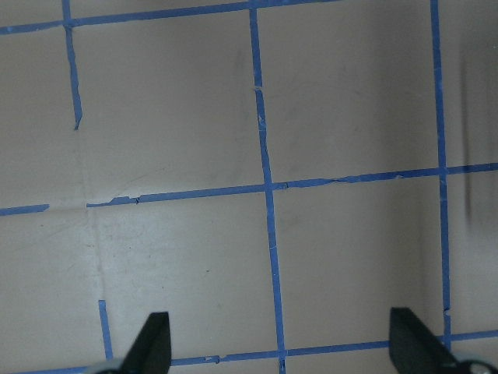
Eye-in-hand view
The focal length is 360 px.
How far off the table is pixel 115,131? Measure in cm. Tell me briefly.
Its height is 0.0 centimeters.

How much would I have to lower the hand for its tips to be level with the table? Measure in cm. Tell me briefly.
The tips are 33.6 centimeters up.

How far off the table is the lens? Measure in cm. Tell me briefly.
The camera is at 49.0 centimeters.

